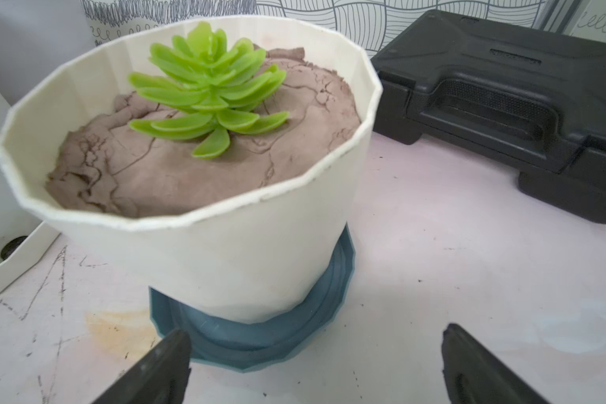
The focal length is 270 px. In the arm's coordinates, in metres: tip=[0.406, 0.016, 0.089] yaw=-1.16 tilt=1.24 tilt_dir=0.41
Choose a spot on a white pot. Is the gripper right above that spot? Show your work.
White pot: at (238, 256)
Where the gripper would land: (313, 384)
Offset right in the picture ≈ -0.023 m
Offset up in the picture ≈ 0.012 m
Picture right, in the arm's axes = (cos(yaw), sin(yaw)) = (cos(-1.16), sin(-1.16)) = (0.399, -0.917)
Picture up, in the arm's axes = (-sin(yaw), cos(yaw)) = (0.917, 0.399)
Move = offset right * picture right + offset up * picture up = -0.023 * (0.399, -0.917) + 0.012 * (0.917, 0.399) = (0.002, 0.026) m
Goal = tip + move = (0.406, 0.016) + (0.002, 0.026) = (0.408, 0.042) m
Distance to move = sqrt(0.002^2 + 0.026^2) = 0.026 m
Lined up (within 0.02 m)? 0.026 >= 0.02, so no
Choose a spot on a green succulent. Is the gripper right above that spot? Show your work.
Green succulent: at (211, 87)
Where the gripper would land: (313, 384)
Offset right in the picture ≈ -0.041 m
Offset up in the picture ≈ 0.073 m
Picture right, in the arm's axes = (cos(yaw), sin(yaw)) = (cos(-1.16), sin(-1.16)) = (0.399, -0.917)
Picture up, in the arm's axes = (-sin(yaw), cos(yaw)) = (0.917, 0.399)
Move = offset right * picture right + offset up * picture up = -0.041 * (0.399, -0.917) + 0.073 * (0.917, 0.399) = (0.051, 0.067) m
Goal = tip + move = (0.406, 0.016) + (0.051, 0.067) = (0.457, 0.083) m
Distance to move = sqrt(0.051^2 + 0.067^2) = 0.084 m
Lined up (within 0.02 m)? 0.084 >= 0.02, so no
